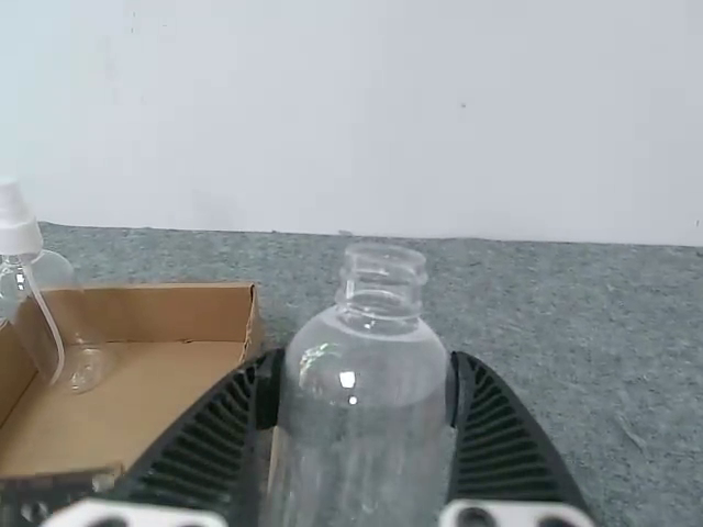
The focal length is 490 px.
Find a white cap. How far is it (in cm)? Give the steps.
Position in the image: (20, 236)
Edges: (21, 192), (21, 254)
Size in pixels = 254 - 192 = 62 px
Physical size: about 3.4 cm
Depth = focal length * physical size / size in pixels = 490 * 3.4 / 62 = 26.9 cm
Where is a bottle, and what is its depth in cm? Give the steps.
Position in the image: (359, 447)
Edges: (282, 383), (446, 389)
Size in pixels = sqrt((446 - 282)^2 + (389 - 383)^2) = 164 px
Physical size: about 4.0 cm
Depth = focal length * physical size / size in pixels = 490 * 4.0 / 164 = 12.0 cm
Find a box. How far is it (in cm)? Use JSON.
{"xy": [177, 335], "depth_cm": 36.2}
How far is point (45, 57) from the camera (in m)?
0.405
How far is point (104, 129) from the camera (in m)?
0.440
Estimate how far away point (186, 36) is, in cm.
39.1
